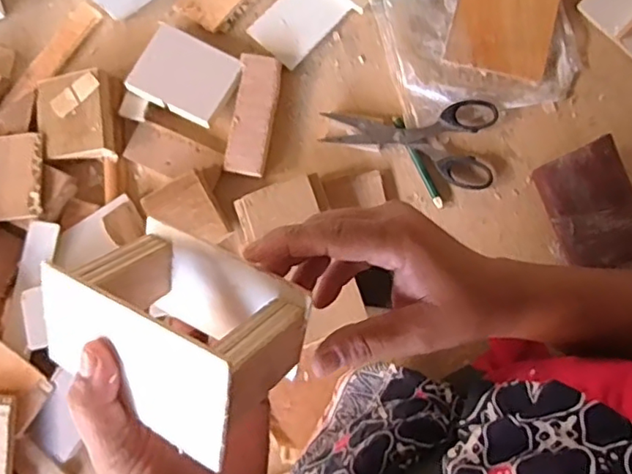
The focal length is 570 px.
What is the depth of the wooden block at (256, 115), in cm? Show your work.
Edge pixels: (264, 55), (243, 176)
Physical span across the line of sight ≈ 10.8 cm
Apparent span = √((264 − 243)² + (176 − 55)²) = 123 px
Depth = focal length × physical span / apparent span = 570 × 10.8 / 123 = 50.0 cm
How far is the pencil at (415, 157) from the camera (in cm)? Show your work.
Edge pixels: (396, 117), (442, 208)
Physical span across the line of sight ≈ 9.0 cm
Apparent span = √((442 − 396)² + (208 − 117)²) = 102 px
Depth = focal length × physical span / apparent span = 570 × 9.0 / 102 = 50.3 cm
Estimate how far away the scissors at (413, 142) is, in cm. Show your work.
Edge pixels: (322, 115), (499, 115)
Physical span across the line of sight ≈ 15.6 cm
Apparent span = 499 − 322 = 177 px
Depth = focal length × physical span / apparent span = 570 × 15.6 / 177 = 50.2 cm
